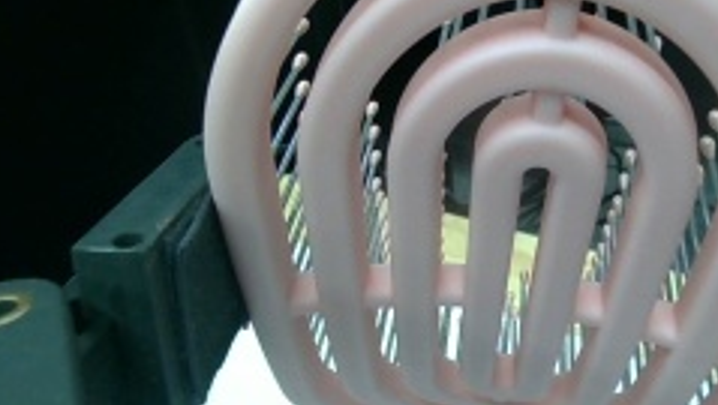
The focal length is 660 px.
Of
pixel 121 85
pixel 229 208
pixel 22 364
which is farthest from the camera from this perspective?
pixel 121 85

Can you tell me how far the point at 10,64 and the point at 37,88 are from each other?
59 millimetres

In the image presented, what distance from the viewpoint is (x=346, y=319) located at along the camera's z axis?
0.089 m

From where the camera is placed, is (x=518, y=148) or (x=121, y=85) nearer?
(x=518, y=148)

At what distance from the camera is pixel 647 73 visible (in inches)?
2.51

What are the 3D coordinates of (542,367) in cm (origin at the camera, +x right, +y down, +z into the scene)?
(2.5, 2.2, 8.6)

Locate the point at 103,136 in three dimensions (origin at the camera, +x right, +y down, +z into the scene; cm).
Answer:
(-45.7, -12.5, 126.5)

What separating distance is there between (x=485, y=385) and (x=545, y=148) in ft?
0.124

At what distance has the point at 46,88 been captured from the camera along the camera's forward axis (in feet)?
3.824

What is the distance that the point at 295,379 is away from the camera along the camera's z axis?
9.9cm

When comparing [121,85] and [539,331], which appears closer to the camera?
[539,331]

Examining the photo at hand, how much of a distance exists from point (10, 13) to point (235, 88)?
1.179 metres

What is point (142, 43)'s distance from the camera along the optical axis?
1287 millimetres

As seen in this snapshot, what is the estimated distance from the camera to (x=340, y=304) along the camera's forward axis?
8.8 centimetres

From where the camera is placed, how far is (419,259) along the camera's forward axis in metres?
0.082

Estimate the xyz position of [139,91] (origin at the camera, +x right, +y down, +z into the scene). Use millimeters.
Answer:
(-410, -215, 1303)

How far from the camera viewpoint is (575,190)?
71 millimetres

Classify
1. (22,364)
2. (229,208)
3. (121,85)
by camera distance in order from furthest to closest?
(121,85) → (229,208) → (22,364)

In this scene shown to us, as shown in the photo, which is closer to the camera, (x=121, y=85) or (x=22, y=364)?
(x=22, y=364)

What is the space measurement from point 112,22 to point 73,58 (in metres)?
0.099

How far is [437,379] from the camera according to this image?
0.093m

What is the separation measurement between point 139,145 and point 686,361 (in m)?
1.334

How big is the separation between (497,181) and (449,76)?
13 mm
